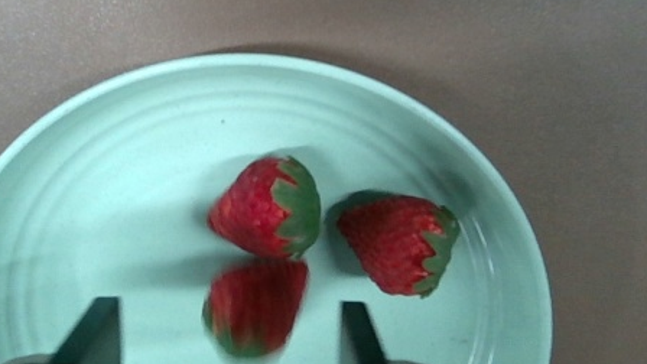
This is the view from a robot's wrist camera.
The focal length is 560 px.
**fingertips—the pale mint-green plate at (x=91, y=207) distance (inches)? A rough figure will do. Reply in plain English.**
I'd put it at 3 inches.

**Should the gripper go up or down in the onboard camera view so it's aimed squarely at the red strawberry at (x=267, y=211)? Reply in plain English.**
Needs to go up.

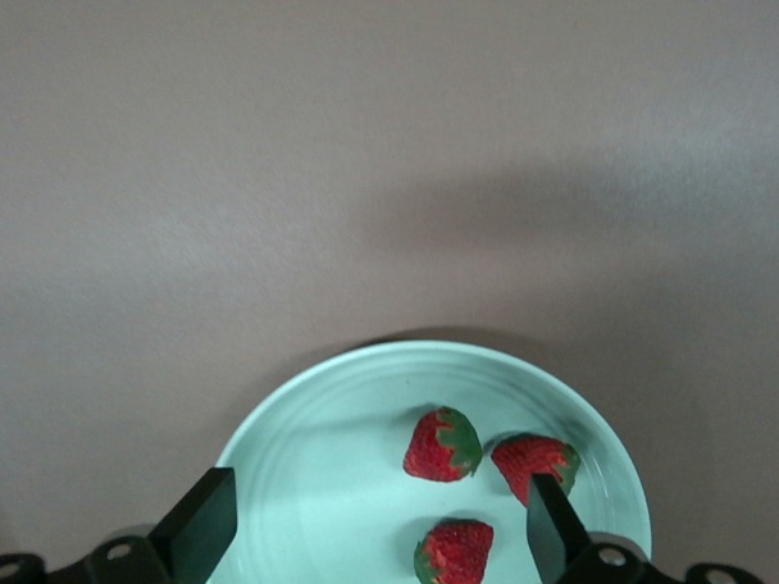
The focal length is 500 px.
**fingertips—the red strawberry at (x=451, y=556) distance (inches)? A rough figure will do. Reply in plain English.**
I'd put it at 3 inches.

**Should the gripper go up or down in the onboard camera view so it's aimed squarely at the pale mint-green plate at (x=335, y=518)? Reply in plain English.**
Needs to go down.

